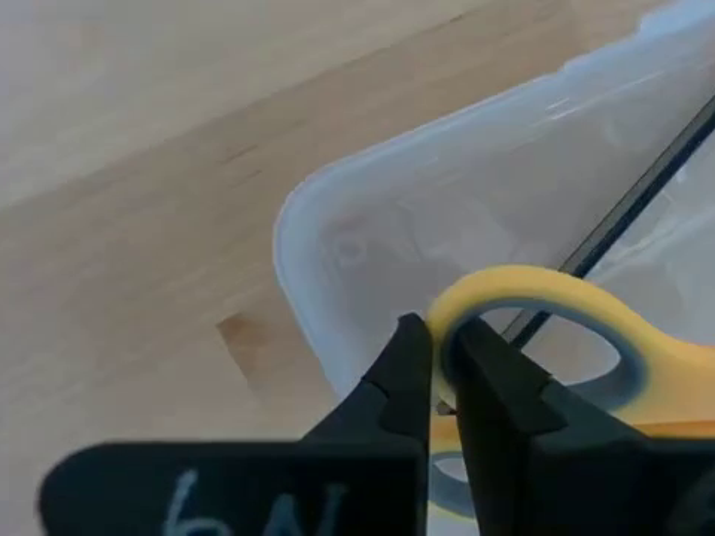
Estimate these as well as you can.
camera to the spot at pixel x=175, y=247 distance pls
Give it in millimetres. 114 millimetres, roughly.
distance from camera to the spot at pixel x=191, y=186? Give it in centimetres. Close to 11.4 centimetres.
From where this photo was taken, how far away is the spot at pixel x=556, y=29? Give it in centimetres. Estimated at 13.1 centimetres.
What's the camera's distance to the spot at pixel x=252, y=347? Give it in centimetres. The spot at pixel x=252, y=347 sits about 12.0 centimetres away.
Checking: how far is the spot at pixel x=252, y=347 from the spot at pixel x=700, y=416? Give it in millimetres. ~106 millimetres
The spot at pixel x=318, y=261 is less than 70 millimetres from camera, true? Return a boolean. False
